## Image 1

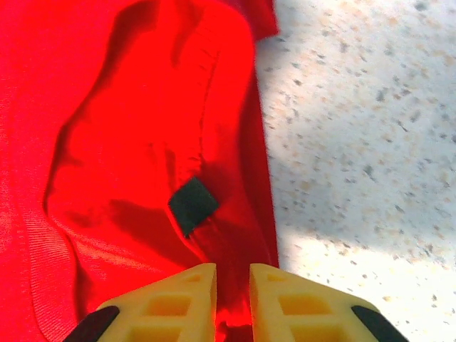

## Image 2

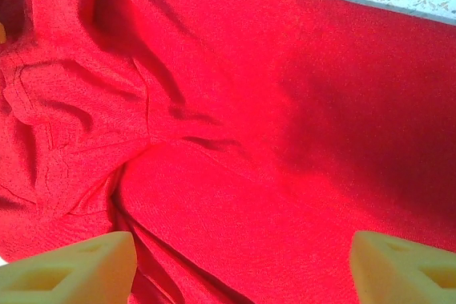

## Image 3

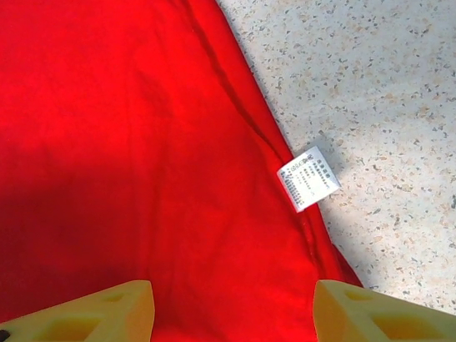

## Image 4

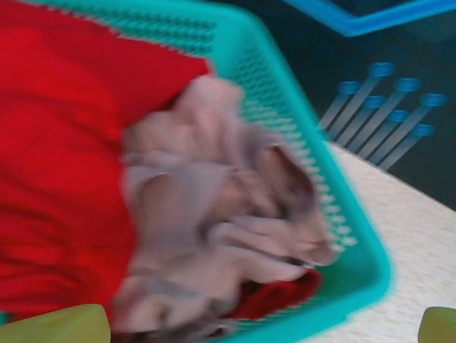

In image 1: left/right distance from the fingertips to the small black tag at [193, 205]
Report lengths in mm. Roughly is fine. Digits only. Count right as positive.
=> -18
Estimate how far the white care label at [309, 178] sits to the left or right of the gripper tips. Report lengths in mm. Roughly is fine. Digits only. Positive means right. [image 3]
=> +49
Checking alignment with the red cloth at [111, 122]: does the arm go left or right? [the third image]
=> left
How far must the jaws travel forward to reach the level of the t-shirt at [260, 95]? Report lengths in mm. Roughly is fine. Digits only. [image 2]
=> 93
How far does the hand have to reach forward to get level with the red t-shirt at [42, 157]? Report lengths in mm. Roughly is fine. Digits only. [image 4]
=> 107
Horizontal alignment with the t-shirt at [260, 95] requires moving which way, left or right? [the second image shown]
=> right
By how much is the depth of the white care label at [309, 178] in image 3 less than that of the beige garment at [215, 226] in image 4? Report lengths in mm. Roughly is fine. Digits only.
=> 38
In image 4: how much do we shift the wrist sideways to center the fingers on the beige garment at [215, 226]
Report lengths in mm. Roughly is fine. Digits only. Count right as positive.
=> -34
